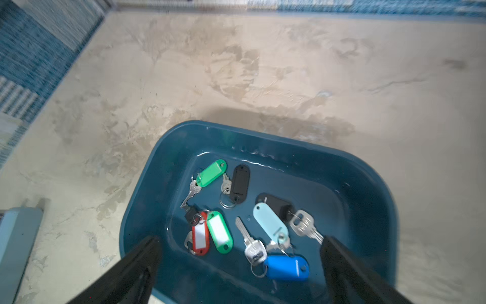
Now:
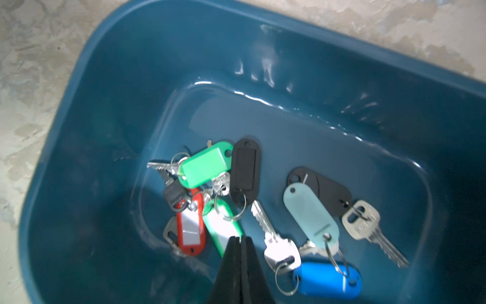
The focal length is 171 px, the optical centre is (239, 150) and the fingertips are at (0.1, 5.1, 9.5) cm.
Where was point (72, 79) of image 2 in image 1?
[149, 158]
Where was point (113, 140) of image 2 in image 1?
[159, 188]
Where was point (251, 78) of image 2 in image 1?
[231, 148]
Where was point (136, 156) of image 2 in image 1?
[169, 198]
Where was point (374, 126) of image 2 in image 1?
[301, 167]
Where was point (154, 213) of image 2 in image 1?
[178, 231]
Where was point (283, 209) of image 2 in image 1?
[254, 220]
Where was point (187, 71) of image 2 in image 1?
[198, 148]
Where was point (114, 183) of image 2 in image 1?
[157, 212]
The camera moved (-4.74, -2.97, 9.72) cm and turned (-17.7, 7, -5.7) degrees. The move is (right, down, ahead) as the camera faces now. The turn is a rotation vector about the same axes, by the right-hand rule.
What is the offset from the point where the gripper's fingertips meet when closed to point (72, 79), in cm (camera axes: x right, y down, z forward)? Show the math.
Same point in image 1: (149, 158)
Lens distortion: small
With the camera's turn undone = (149, 158) rotated by (17.7, -7, 5.7) degrees = (118, 91)
Disparity in x = 118 - 72 = 46 px
Pixels from centre = 118 - 239 = -121 px
Depth = (focal length * move right - pixels from centre * move ahead) / disparity = (171 * (-4.74) - (-121) * 9.72) / 46 = (-810.54 - (-1176.12)) / 46 = 365.58 / 46 = 7.9 cm
Right of the camera ~ -7.8 cm
Down from the camera ~ -3.1 cm
Offset = (right, down, depth) - fingertips = (-7.8, -3.1, 7.9) - (0.1, 5.1, 9.5) = (-7.9, -8.2, -1.6) cm
Would closing now pinch that exact spot? no
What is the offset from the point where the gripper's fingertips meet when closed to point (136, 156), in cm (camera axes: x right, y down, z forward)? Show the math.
Same point in image 1: (169, 198)
Lens distortion: small, but non-square pixels can throw off triangulation
Estimated depth ~ 12.9 cm
Right of the camera = (x - centre x) * depth / focal length = (136 - 239) * 12.9 / 171 = -7.8 cm
Down from the camera = (y - centre y) * depth / focal length = (156 - 150) * 12.9 / 171 = 0.5 cm
Offset = (right, down, depth) - fingertips = (-7.8, 0.5, 12.9) - (0.1, 5.1, 9.5) = (-7.9, -4.6, 3.4) cm
Would closing now pinch that exact spot? no
